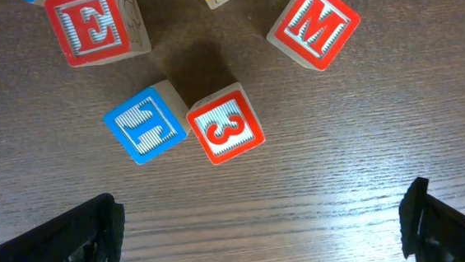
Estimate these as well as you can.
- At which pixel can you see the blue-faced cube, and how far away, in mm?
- [146, 123], 129mm
